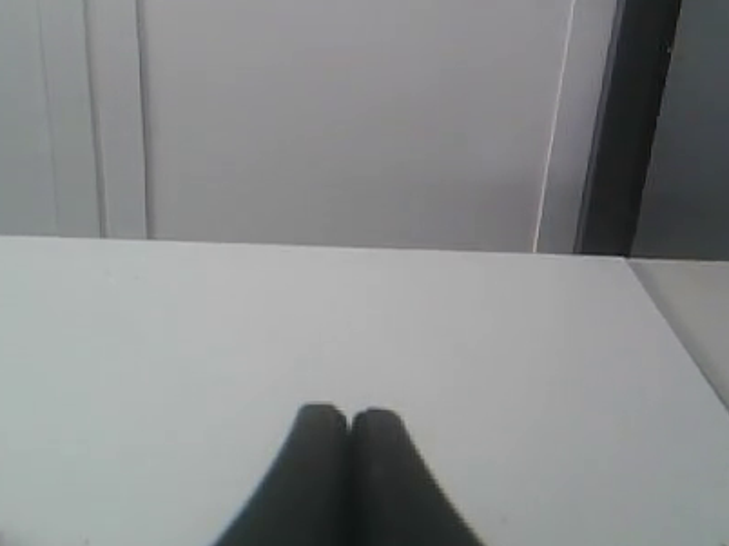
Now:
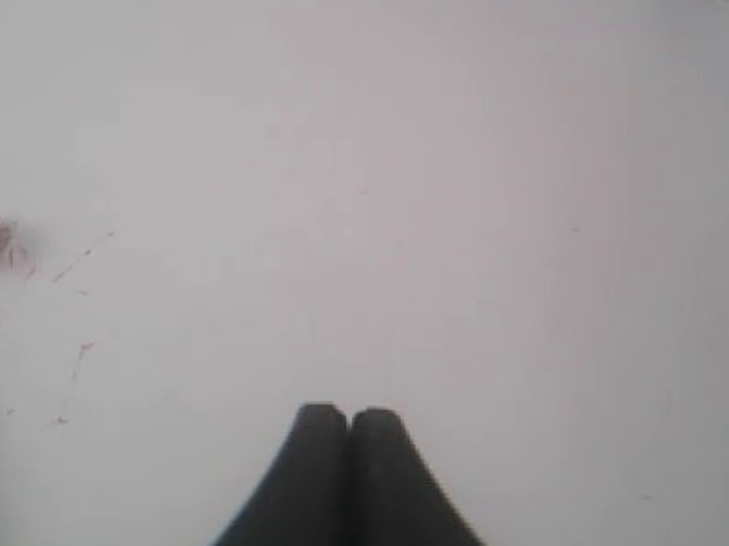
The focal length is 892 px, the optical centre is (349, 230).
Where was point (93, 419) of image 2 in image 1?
out of view
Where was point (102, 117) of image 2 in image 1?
[82, 415]
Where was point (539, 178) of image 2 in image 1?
[474, 466]
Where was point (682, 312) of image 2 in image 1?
out of view
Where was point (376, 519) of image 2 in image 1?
on the gripper
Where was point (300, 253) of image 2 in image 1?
out of view
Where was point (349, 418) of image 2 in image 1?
on the gripper
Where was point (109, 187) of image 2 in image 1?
[88, 491]
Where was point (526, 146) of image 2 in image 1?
[462, 431]
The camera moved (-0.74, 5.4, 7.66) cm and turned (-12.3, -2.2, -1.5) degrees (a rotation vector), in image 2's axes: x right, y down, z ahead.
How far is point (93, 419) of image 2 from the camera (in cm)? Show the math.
Match in image 1: out of view, so can't triangulate
Depth by eye ≈ 33.8 cm
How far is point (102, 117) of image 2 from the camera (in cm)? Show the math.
Match in image 1: (82, 415)
Lens distortion: small
With the camera's turn undone = (82, 415) rotated by (12.3, 2.2, 1.5) degrees = (122, 214)
Parallax in y = 214 − 117 = 97 px
Pixels from centre = 214 − 230 = -16 px
Depth = (focal length × move down − pixels from centre × move ahead) / parallax = (892 × 5.4 − (-16) × 7.66) / 97 = (4816.8 − (-122.56)) / 97 = 4939.36 / 97 = 50.9 cm
